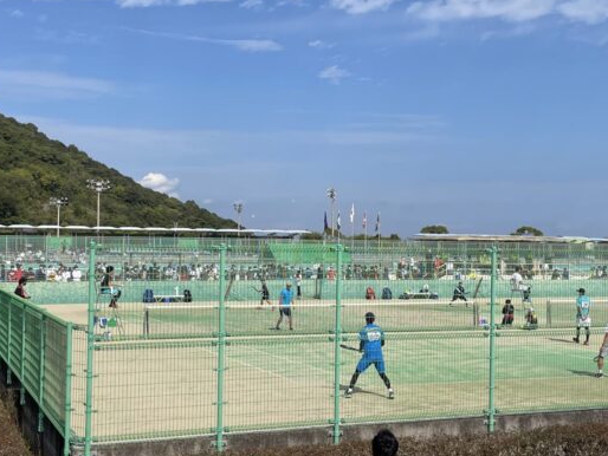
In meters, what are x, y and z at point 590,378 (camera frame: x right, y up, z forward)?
(4.99, -2.63, 15.65)

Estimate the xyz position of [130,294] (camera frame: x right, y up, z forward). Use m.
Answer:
(-2.53, -0.98, 13.20)

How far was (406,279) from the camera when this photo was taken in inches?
526

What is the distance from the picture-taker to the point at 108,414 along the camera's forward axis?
10.5m

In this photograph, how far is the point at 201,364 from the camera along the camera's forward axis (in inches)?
546

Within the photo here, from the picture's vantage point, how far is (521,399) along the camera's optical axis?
13.2 meters

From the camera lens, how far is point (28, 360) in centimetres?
1206

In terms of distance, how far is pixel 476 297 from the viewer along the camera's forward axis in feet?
40.0

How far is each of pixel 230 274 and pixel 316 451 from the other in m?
2.74

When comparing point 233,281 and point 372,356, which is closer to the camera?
point 233,281

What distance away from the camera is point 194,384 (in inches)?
503

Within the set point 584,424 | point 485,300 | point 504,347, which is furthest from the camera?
point 504,347

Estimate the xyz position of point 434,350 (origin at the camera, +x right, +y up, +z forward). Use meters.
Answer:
(2.36, -2.22, 16.31)

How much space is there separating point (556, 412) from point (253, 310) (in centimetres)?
424

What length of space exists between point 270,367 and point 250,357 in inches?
30.8

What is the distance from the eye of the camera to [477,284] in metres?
12.0

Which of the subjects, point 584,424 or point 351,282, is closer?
point 584,424

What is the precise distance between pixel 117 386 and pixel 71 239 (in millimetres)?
28524

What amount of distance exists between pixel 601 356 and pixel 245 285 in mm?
7222

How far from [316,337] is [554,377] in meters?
5.93

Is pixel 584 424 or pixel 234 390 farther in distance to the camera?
pixel 234 390

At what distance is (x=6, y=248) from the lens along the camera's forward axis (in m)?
39.1

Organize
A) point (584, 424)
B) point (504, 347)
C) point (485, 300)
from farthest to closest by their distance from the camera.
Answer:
point (504, 347), point (485, 300), point (584, 424)
